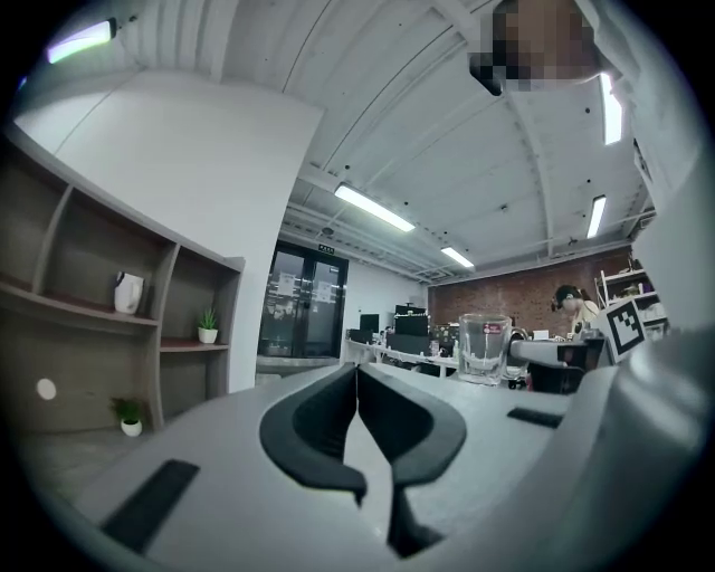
Operator: the depth at point 304,306?
Robot: 353 centimetres
Operator: Which one is more distant from the lens: the red label at 492,327 or point 383,327?
Robot: point 383,327
Operator: Is point 406,311 nearer to the camera than point 474,206, or the other way round?
Robot: point 474,206
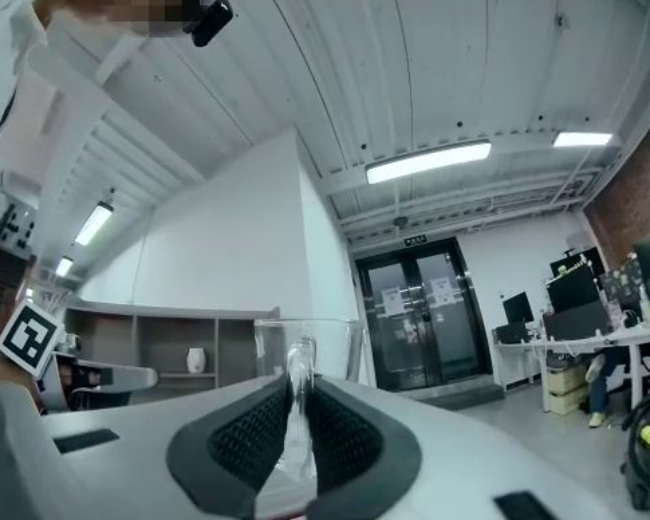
Operator: the depth at the sheets at 393,299?
Robot: 345 centimetres
Operator: Which one is more distant from the lens: point 284,219 or the sign at 417,241?
Robot: the sign at 417,241
Operator: Is point 471,267 nearer to the camera than point 153,283, or the other way round?
Robot: point 153,283
